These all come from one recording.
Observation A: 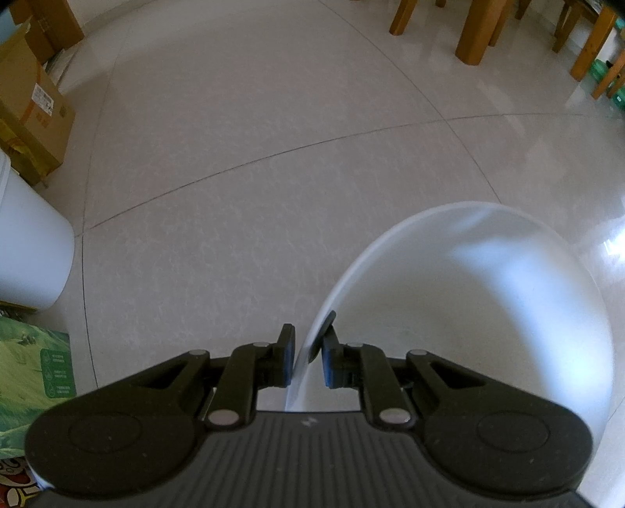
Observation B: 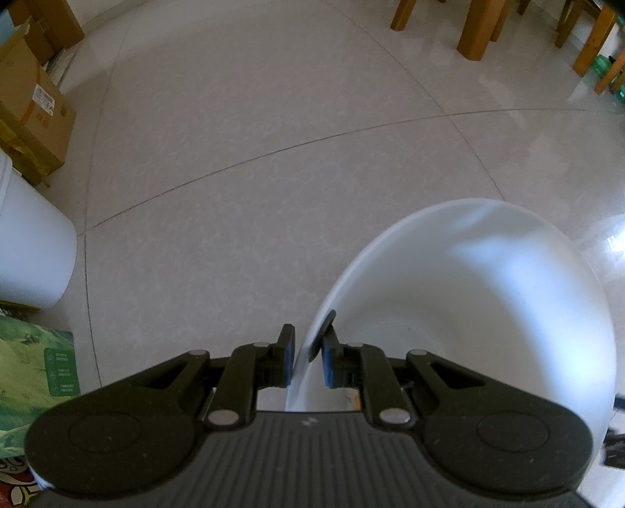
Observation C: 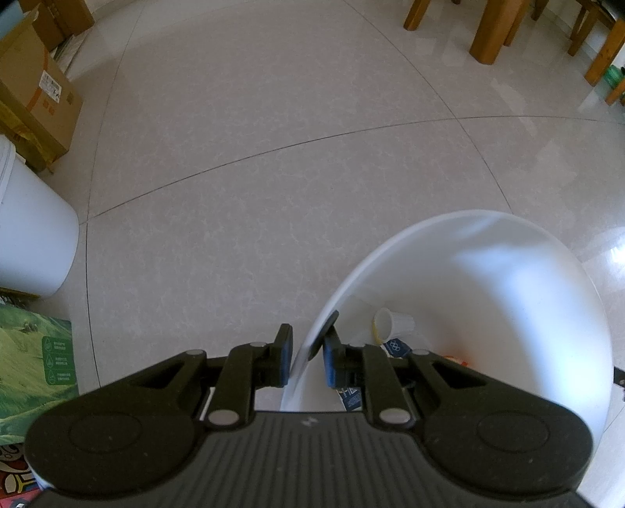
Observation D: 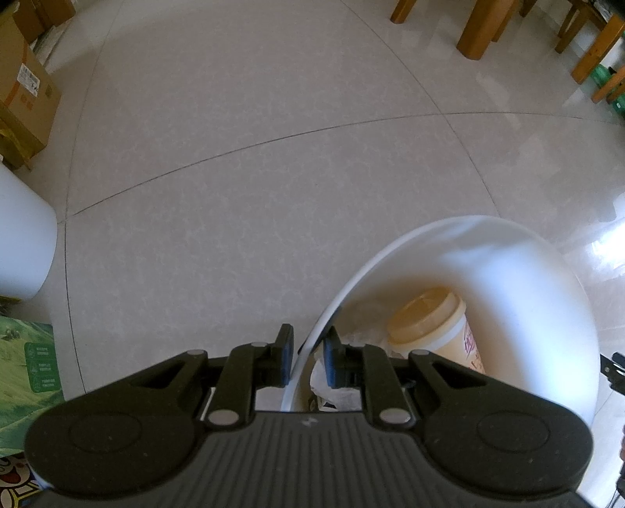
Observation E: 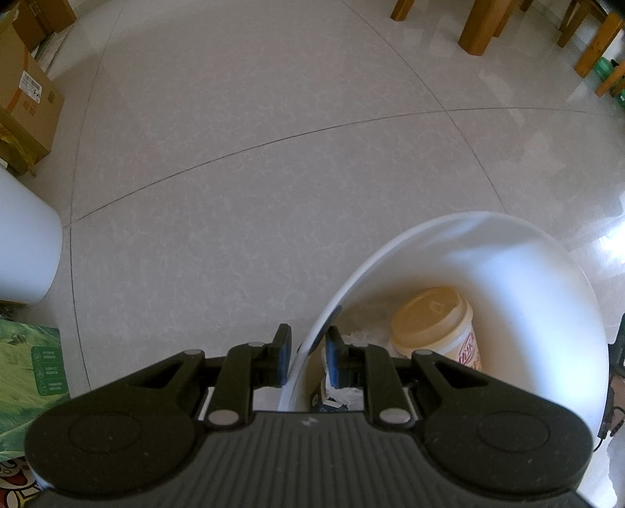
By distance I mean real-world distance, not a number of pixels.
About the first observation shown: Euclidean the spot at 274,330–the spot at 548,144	73 cm
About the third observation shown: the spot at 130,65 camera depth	49 cm
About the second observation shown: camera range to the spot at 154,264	36 cm
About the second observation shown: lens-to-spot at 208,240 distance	37 cm
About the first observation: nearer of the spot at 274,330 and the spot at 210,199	the spot at 274,330
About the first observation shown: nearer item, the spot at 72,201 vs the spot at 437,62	the spot at 72,201
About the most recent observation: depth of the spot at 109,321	31 cm
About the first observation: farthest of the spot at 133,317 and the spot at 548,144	the spot at 548,144
